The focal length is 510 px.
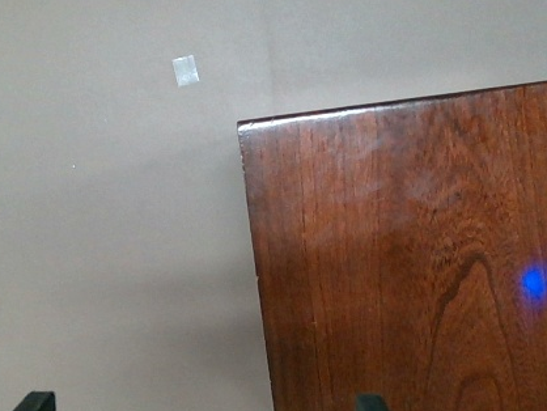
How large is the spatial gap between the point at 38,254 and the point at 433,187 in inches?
17.42

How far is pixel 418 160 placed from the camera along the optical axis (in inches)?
14.16

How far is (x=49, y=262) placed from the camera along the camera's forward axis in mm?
571

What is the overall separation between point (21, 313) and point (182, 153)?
0.887 feet

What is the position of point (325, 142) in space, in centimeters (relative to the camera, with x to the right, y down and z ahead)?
(3.5, -4.4, 35.7)

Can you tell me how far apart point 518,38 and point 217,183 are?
0.357m

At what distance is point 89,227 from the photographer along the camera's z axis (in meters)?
0.568

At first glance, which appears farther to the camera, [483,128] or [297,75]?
[297,75]

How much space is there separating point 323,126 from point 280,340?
157 mm

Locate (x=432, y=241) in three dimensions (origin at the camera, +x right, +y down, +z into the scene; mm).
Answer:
(111, 26, 365)

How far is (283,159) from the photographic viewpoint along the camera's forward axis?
14.07 inches

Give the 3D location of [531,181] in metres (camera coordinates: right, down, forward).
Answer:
(0.178, -0.017, 0.362)

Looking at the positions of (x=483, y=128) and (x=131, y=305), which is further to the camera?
(x=131, y=305)

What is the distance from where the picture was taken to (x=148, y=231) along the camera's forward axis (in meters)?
0.570

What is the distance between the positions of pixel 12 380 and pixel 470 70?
63.5 centimetres

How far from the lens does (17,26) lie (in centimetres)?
54.3

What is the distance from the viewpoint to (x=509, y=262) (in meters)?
0.368

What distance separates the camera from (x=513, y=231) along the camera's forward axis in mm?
365

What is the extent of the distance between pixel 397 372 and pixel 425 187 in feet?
0.445

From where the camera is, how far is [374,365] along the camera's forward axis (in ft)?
1.225

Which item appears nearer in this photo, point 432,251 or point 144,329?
point 432,251
